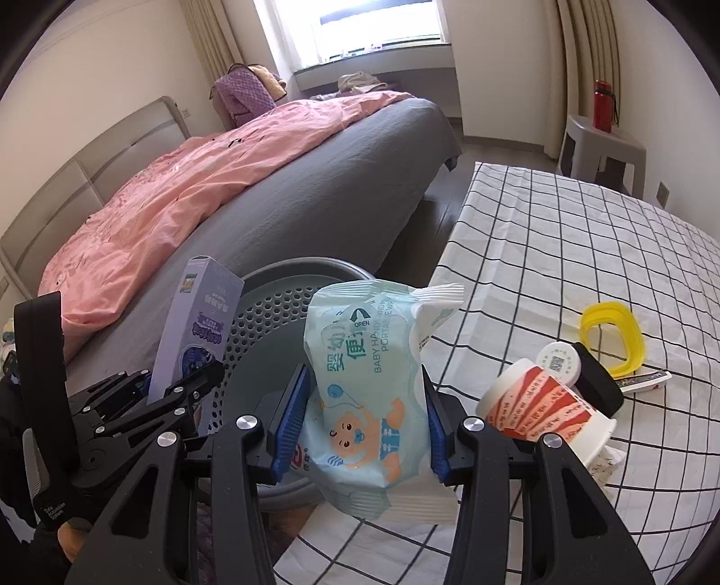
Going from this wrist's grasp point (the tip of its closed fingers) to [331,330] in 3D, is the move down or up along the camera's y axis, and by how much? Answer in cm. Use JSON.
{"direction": "up", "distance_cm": 2.5}

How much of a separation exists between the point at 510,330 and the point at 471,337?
0.124ft

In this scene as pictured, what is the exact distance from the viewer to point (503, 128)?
1.409 m

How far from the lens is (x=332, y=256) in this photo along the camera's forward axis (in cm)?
51.0

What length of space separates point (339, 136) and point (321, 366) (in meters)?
0.657

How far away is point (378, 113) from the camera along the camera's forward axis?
71.3 centimetres

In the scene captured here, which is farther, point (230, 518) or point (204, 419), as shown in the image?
point (204, 419)

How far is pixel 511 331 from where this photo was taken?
217mm

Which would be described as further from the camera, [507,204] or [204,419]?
[507,204]

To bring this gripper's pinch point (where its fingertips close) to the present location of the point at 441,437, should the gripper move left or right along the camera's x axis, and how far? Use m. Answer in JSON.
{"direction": "right", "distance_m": 0.024}

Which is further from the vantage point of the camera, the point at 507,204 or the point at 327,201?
the point at 327,201

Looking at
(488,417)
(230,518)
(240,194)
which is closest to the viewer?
(230,518)

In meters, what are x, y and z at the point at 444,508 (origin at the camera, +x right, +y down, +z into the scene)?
(0.034, 0.083, 0.084)

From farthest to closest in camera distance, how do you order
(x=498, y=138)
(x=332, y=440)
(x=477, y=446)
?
1. (x=498, y=138)
2. (x=332, y=440)
3. (x=477, y=446)

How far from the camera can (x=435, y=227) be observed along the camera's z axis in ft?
3.587

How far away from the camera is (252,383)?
1.215 feet

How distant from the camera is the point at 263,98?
1361 mm

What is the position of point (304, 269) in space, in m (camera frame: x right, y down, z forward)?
(-0.064, -0.036, 0.315)

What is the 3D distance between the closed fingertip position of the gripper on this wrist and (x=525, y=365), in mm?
104

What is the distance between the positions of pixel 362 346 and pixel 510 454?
0.209ft

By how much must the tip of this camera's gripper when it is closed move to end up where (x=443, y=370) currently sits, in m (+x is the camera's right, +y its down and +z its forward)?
(0.065, 0.019, 0.082)

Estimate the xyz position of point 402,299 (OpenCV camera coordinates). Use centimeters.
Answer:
(1.6, 0.0, 10.6)

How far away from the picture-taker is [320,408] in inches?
3.99

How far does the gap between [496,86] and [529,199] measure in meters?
1.597

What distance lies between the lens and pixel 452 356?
0.711ft

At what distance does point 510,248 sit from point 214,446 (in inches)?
12.64

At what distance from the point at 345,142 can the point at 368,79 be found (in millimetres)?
1736
